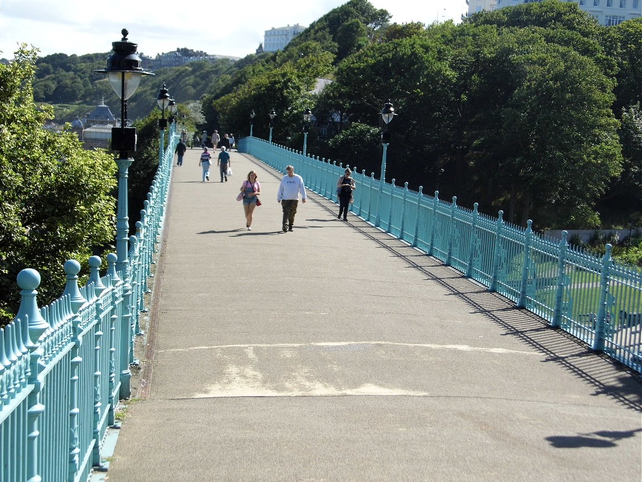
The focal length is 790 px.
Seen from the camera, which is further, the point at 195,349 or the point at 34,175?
the point at 34,175

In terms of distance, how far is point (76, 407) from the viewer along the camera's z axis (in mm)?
4750

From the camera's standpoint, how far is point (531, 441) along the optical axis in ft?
21.5

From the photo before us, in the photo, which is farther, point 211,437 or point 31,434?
point 211,437

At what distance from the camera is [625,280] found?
9.56 metres

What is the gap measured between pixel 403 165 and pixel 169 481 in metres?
55.8

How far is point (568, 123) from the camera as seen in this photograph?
166 feet

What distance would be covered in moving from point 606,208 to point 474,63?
1498 cm

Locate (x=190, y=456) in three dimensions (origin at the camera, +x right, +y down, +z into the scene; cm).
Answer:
(-97, 160, 592)

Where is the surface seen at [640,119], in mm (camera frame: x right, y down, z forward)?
(23140, -8816, 57469)

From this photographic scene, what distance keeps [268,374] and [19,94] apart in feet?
65.9

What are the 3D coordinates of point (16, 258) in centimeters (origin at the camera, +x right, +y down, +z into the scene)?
(-850, 48, 2220)

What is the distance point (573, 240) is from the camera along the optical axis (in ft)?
176

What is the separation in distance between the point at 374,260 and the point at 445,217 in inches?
71.6

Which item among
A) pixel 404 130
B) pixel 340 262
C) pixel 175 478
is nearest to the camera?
pixel 175 478

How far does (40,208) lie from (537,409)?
19.6m

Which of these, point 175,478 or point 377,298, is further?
point 377,298

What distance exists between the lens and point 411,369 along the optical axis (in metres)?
8.73

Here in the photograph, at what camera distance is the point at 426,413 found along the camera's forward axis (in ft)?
23.6

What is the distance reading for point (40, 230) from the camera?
23.5m

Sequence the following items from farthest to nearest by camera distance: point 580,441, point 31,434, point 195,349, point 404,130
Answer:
point 404,130 → point 195,349 → point 580,441 → point 31,434

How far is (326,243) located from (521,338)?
309 inches

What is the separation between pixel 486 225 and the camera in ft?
46.8
